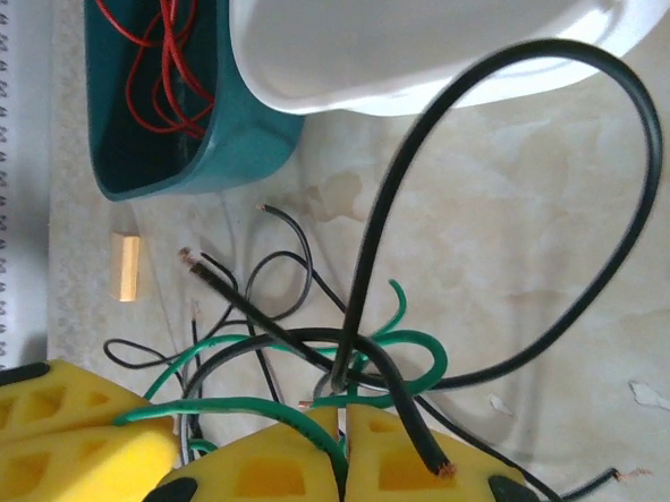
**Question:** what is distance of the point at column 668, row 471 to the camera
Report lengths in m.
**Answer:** 0.141

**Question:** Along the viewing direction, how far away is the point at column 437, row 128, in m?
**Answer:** 0.198

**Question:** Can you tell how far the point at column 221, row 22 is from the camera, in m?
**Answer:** 0.193

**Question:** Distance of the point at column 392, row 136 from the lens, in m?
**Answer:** 0.214

